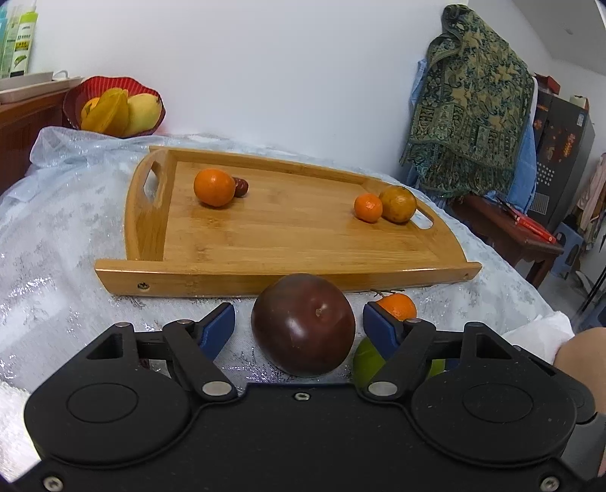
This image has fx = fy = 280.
Along the camera's viewing axis, the spot at pixel (x=147, y=173) is 23.5cm out.
The distance from the camera to the spot at pixel (x=345, y=338) is 15.3cm.
Of the spot at pixel (x=84, y=175) and the spot at pixel (x=261, y=13), the one with the larger depth is the spot at pixel (x=261, y=13).
Looking at the spot at pixel (x=166, y=143) and the spot at pixel (x=77, y=159), what sits nearer the lens is the spot at pixel (x=77, y=159).
Taking depth into account, the spot at pixel (x=345, y=338) and the spot at pixel (x=77, y=159) are 40.4cm apart.
The spot at pixel (x=294, y=163) is at a depth of 42.1cm.
